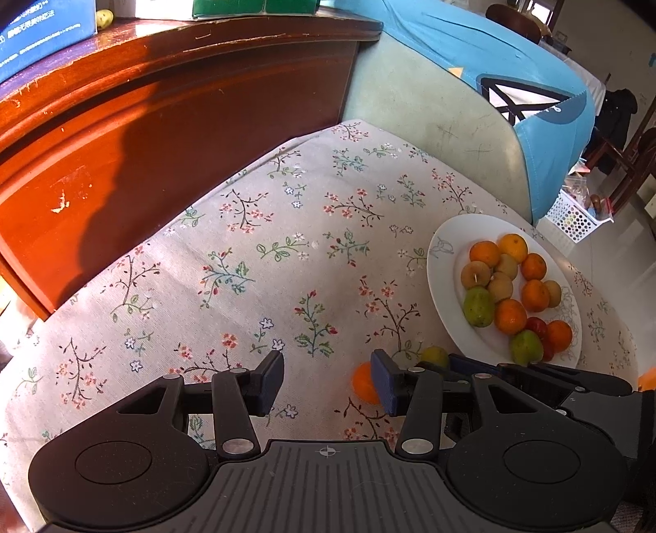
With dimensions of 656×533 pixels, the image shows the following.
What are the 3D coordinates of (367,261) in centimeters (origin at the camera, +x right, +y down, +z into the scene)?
(3.4, -2.0, 26.9)

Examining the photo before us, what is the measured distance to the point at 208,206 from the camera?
0.867 feet

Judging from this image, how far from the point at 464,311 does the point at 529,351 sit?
0.224 ft

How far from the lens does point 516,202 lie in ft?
1.124

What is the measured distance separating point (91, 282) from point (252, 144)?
21.1 centimetres

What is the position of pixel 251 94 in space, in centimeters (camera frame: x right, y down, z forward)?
(-7.3, -17.9, 24.3)

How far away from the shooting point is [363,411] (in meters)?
0.195

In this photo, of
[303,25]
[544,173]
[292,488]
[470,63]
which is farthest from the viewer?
[544,173]

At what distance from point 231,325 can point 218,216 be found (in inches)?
4.25

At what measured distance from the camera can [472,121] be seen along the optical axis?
1.032 ft

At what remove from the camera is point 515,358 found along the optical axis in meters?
0.221

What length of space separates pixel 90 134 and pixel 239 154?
0.166 meters

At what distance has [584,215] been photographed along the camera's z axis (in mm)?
883

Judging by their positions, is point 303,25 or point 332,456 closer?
point 332,456

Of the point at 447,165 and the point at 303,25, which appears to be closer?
the point at 303,25

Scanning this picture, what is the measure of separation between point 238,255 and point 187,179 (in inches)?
3.59

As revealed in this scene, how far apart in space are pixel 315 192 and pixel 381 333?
158 mm

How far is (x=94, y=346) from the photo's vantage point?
0.576ft

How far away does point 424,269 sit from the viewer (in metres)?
0.271

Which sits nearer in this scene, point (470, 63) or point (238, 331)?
point (238, 331)

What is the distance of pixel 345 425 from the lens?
0.187 metres

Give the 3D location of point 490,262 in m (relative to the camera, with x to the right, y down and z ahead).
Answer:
(0.153, -0.020, 0.260)

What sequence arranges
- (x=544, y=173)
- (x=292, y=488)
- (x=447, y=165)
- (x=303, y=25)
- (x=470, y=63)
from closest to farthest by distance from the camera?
(x=292, y=488), (x=303, y=25), (x=470, y=63), (x=544, y=173), (x=447, y=165)
